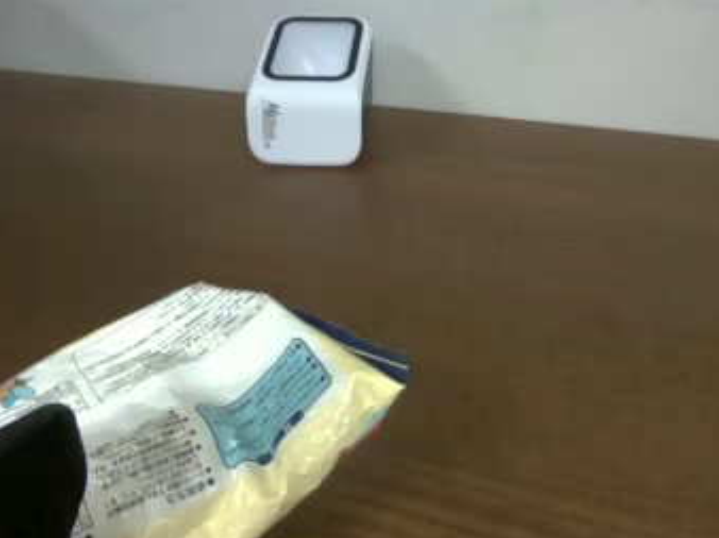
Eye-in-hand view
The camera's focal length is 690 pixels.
What distance is the white-yellow bag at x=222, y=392 from the robot's fingertips, in centimeters?
The gap from the gripper tips to the white-yellow bag is around 22.4 cm.
